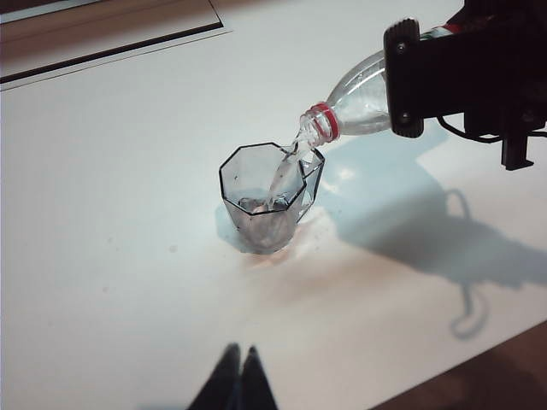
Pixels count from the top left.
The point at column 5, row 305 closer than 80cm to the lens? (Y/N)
Y.
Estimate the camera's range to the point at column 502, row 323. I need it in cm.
39.0cm.
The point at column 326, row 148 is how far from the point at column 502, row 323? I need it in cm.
27.5cm.
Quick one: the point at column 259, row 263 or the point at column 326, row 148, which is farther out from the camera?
The point at column 326, row 148.
